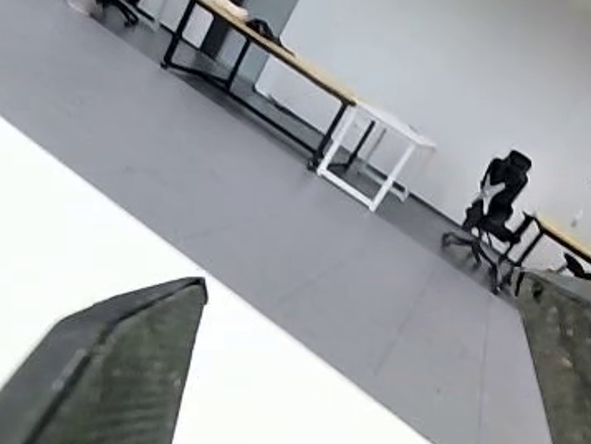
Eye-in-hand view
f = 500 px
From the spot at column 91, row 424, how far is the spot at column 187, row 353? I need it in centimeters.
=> 3.1 cm.
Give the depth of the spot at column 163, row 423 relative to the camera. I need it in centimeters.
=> 8.7 cm.
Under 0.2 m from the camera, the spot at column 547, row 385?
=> Yes.
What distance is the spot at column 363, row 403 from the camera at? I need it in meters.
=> 0.447 m.
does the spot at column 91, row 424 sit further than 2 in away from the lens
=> Yes.
